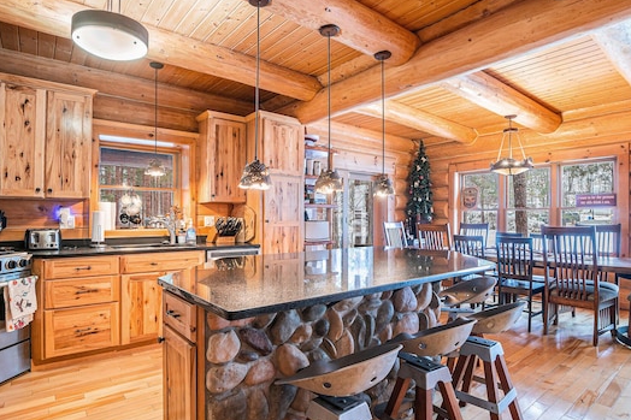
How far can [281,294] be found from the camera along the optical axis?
152cm

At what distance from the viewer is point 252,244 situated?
4.28 meters

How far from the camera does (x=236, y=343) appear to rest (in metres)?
1.52

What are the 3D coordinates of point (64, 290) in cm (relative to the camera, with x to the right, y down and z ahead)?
(-215, 69, 303)

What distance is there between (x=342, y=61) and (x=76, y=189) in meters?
2.95

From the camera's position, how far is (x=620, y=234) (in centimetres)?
474

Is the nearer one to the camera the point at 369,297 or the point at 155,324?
the point at 369,297

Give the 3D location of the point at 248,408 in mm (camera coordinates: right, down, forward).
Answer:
(-298, 883, 1585)

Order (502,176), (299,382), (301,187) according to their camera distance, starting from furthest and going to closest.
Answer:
(502,176)
(301,187)
(299,382)

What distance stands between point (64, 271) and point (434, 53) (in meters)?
3.63

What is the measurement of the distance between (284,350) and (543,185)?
5740 millimetres

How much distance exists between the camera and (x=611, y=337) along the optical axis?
12.7ft

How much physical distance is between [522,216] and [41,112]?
259 inches

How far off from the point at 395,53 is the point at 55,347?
12.5 ft

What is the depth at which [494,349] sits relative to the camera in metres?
2.07

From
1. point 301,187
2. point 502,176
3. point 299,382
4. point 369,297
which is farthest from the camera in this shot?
point 502,176

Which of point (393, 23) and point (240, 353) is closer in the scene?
point (240, 353)

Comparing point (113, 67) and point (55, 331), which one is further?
point (113, 67)

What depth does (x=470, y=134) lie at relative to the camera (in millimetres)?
6396

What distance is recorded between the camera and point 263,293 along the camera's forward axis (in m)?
1.55

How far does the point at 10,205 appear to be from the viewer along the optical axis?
3365 mm

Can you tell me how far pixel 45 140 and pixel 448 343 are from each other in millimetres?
3752

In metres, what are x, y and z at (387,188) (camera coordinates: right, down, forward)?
(0.63, -0.19, 3.28)
